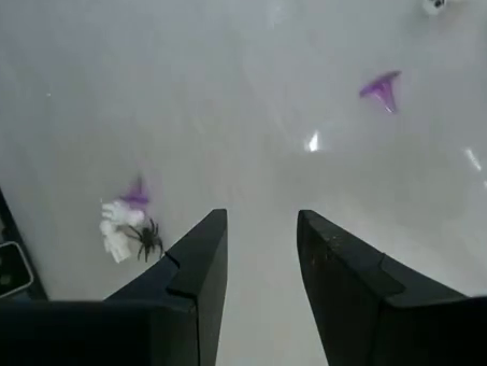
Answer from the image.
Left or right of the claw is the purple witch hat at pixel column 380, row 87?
right
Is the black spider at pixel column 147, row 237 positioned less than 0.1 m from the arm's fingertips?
no
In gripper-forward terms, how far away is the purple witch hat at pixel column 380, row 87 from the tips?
11 cm
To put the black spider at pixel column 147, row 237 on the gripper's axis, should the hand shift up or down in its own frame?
down
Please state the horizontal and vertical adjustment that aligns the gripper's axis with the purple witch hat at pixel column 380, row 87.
7 cm right / 3 cm up
